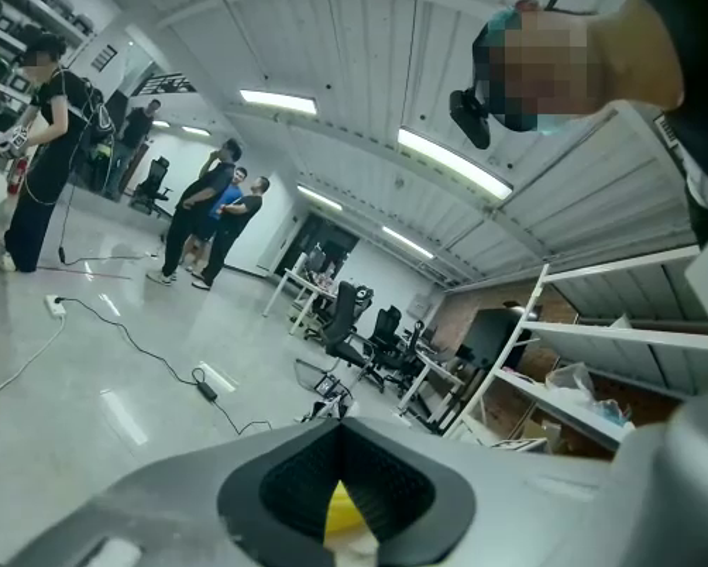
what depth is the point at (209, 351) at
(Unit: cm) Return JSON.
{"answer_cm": 120.6}
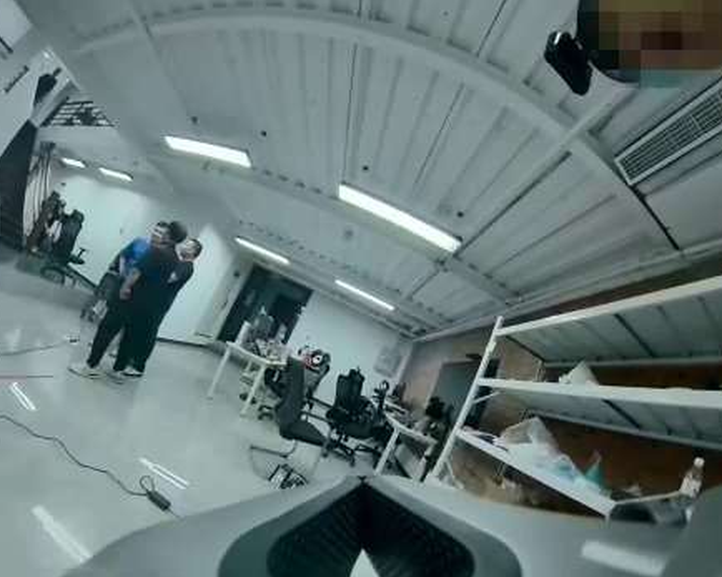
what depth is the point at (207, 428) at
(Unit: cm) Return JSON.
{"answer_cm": 173.4}
